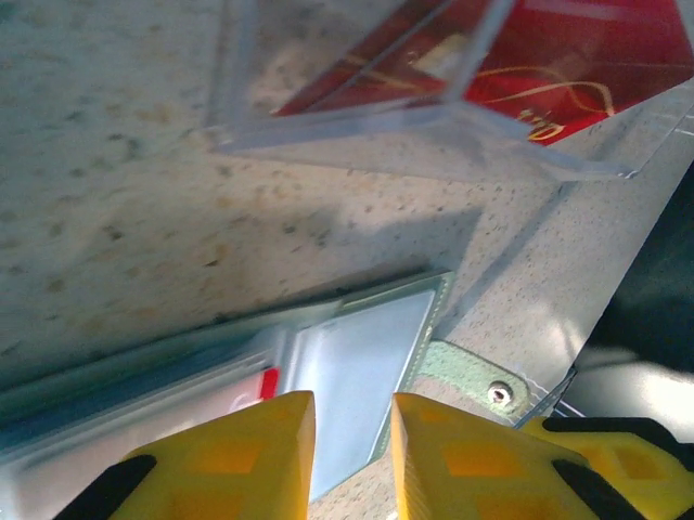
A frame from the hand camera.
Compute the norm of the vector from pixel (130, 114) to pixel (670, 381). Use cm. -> approx. 72.6 cm
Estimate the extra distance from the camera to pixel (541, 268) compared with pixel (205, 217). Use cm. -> approx. 17.8 cm
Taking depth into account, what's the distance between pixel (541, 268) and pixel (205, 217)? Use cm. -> approx. 23.3 cm
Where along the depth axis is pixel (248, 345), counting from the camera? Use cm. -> approx. 10.0 cm
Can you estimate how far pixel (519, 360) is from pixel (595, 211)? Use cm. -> approx. 13.1 cm
